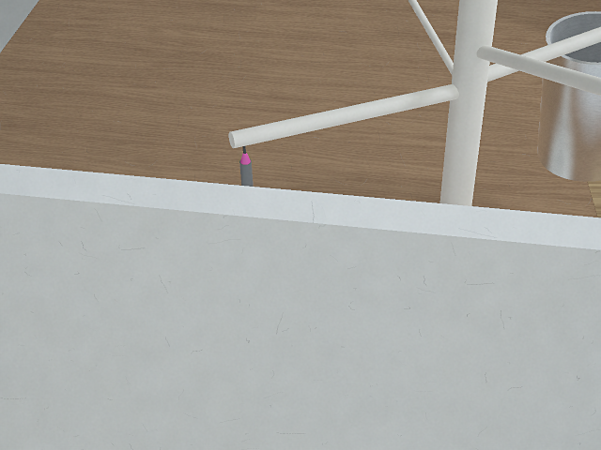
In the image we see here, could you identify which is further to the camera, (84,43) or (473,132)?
(84,43)

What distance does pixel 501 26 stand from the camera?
1.09 meters

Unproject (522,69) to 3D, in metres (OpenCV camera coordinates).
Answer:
(0.137, -0.096, 0.597)

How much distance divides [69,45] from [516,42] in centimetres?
49.8

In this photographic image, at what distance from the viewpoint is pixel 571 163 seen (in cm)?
75.0

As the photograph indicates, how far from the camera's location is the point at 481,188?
0.88m

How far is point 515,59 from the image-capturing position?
1.977 ft

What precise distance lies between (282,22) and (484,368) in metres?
0.73

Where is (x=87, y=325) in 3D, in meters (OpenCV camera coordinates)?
(-0.105, 0.050, 0.478)

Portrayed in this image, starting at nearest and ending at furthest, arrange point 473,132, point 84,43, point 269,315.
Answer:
point 269,315 → point 473,132 → point 84,43

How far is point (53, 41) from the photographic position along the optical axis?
1.09 metres

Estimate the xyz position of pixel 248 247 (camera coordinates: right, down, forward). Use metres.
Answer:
(-0.023, 0.010, 0.423)

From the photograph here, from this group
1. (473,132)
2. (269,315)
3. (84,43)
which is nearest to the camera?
(269,315)

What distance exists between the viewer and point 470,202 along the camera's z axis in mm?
734

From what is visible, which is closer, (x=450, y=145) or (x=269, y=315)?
(x=269, y=315)

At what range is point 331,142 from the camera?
0.94 metres

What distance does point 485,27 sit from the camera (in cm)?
62.9

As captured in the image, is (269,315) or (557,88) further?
(557,88)

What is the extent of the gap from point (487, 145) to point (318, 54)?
0.23 meters

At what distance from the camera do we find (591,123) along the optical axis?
2.359 ft

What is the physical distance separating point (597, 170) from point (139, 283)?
0.43 meters

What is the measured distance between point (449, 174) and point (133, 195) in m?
0.35

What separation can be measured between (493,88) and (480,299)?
24.37 inches
